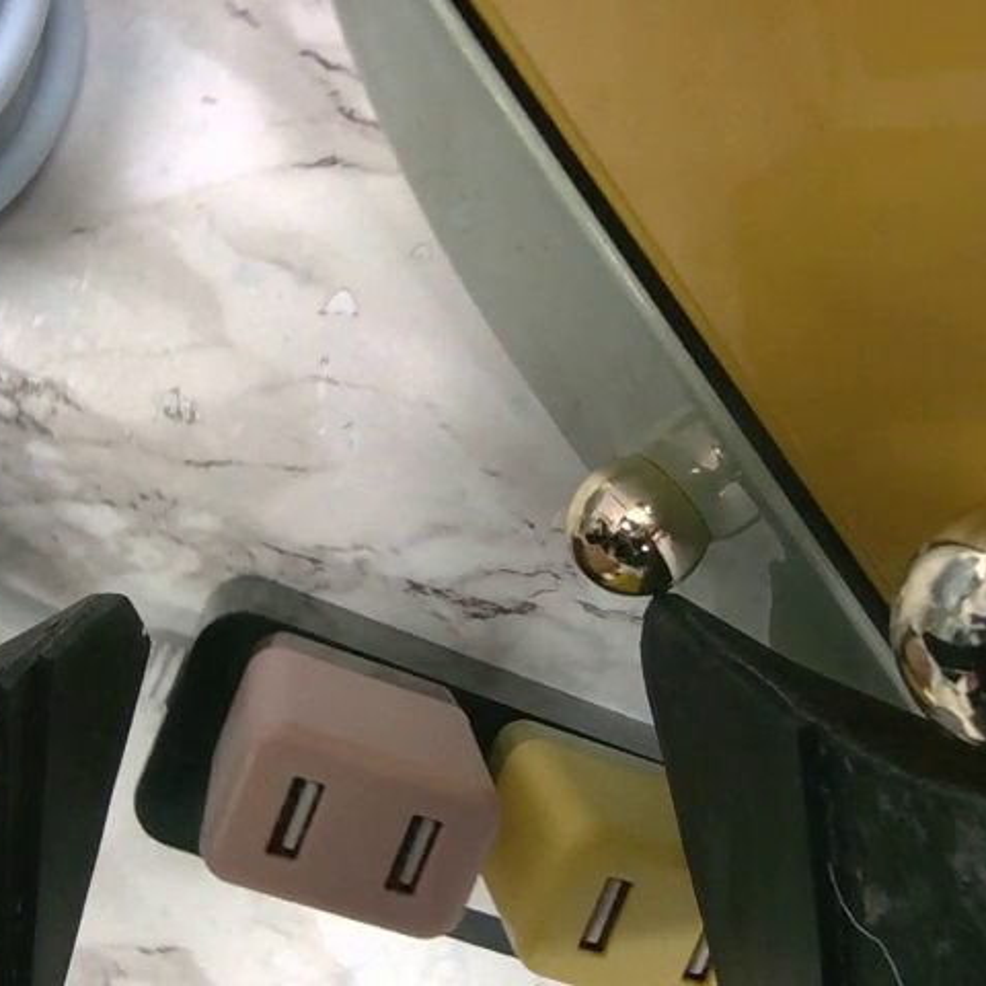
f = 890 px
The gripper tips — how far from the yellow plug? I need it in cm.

I'd put it at 5.0 cm.

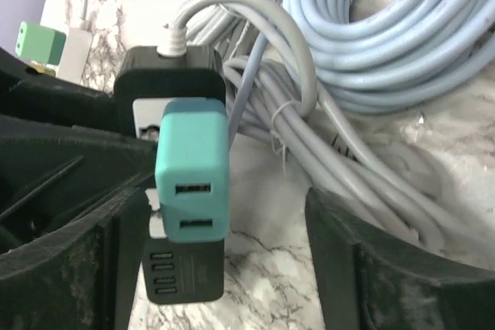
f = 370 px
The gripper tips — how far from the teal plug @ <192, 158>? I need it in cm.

I'd put it at 2.6 cm.

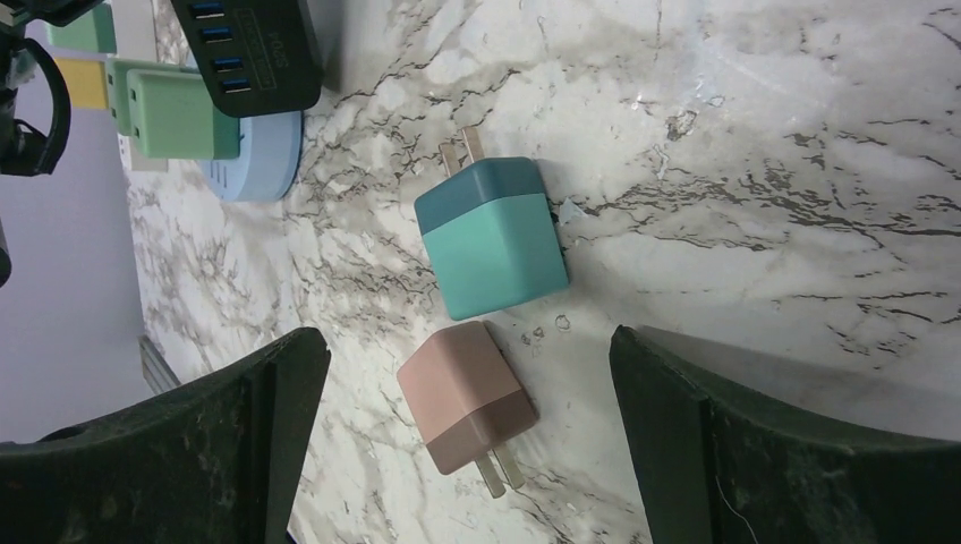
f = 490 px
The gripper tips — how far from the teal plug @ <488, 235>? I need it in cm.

I'd put it at 3.2 cm.

